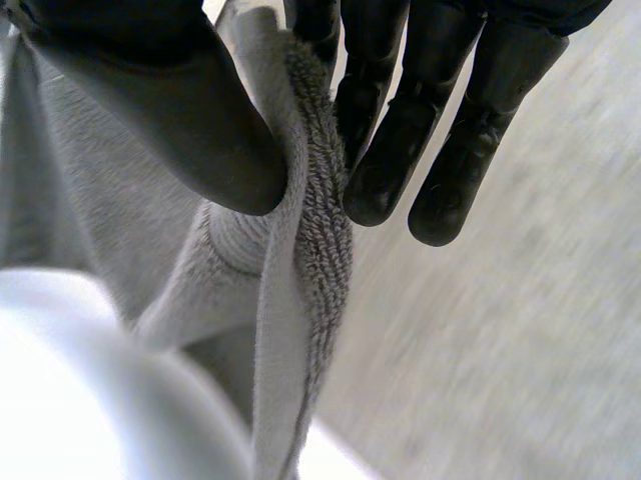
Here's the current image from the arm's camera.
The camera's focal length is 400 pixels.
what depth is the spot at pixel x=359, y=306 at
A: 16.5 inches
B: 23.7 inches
B
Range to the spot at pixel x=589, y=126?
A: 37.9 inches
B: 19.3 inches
B
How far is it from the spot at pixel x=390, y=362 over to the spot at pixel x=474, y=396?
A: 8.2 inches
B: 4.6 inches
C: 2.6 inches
B
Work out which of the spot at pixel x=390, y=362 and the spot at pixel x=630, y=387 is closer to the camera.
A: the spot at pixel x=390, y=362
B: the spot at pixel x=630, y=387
B
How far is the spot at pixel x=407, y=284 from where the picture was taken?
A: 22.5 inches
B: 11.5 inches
A
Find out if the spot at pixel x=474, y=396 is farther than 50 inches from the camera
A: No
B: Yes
A
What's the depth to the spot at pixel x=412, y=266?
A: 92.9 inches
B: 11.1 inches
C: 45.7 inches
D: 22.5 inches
D
